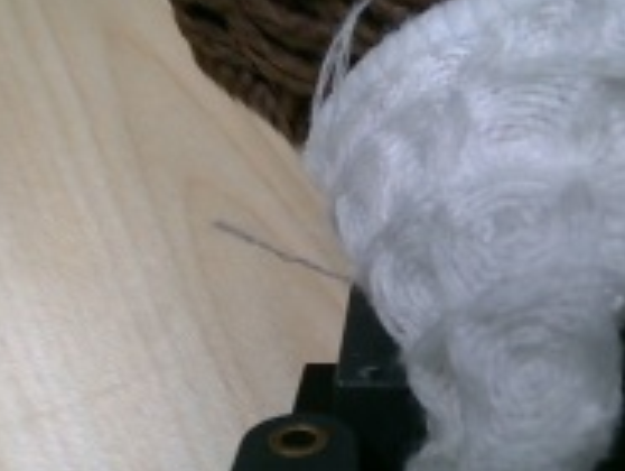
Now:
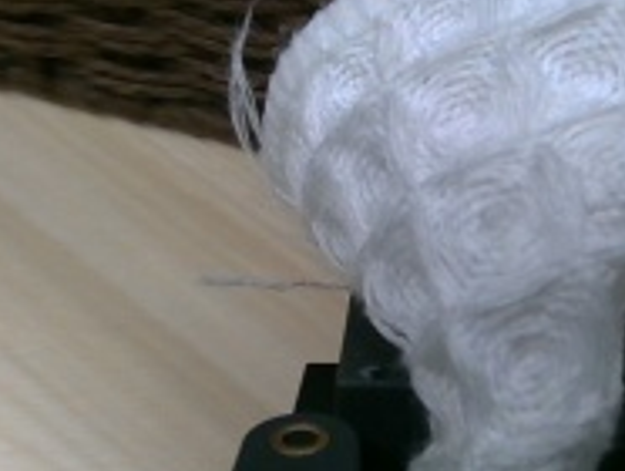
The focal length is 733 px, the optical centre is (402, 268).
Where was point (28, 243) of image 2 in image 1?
out of view
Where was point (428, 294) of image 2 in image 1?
moved
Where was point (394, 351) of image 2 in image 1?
on the gripper
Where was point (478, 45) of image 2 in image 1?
moved
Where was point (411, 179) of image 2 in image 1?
moved
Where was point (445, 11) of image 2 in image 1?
moved
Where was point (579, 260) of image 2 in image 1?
moved
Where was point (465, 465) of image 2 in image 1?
moved
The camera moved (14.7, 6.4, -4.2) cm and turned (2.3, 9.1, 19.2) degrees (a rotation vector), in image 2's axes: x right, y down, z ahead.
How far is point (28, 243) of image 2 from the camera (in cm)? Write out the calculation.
In image 1: out of view, so can't triangulate
Depth by eye ≈ 15.6 cm
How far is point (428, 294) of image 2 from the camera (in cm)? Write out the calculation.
In image 1: it moved, so can't triangulate
Depth by eye ≈ 7.0 cm
